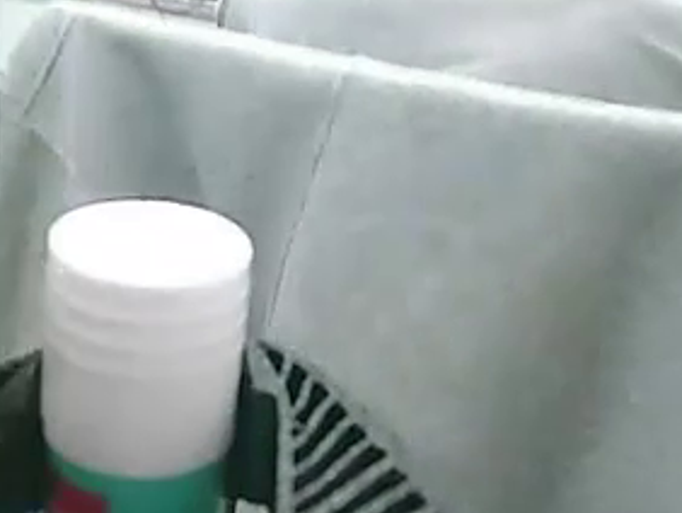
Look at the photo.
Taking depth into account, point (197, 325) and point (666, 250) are 538 millimeters apart.
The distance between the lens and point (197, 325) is 116 millimeters.
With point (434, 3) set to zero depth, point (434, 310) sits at -151 millimeters.
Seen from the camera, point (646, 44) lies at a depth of 769 millimeters.
